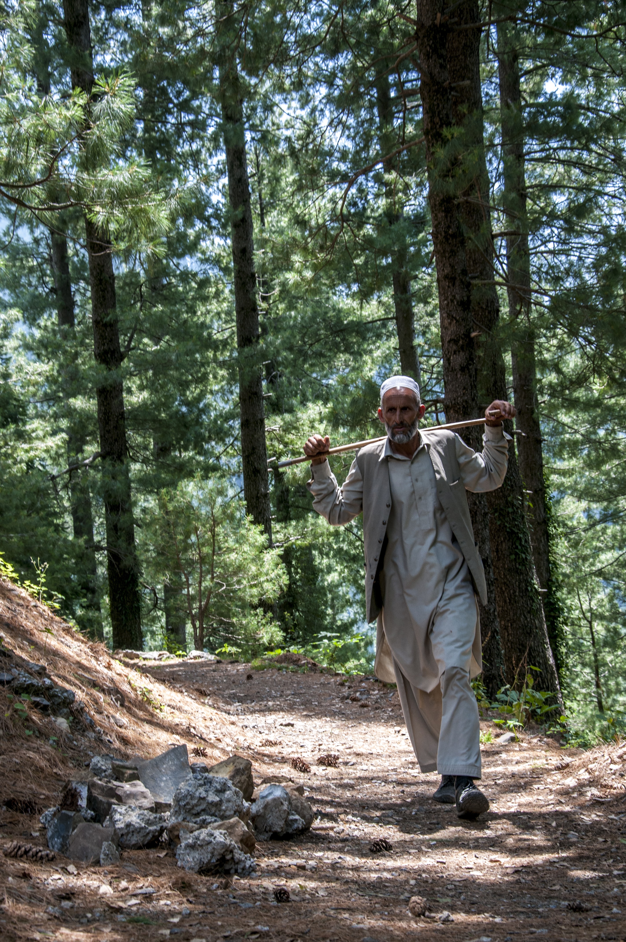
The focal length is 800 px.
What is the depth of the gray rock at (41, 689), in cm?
419.9
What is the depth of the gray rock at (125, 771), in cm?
339.1
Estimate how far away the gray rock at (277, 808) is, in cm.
323.6
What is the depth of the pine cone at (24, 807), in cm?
298.8
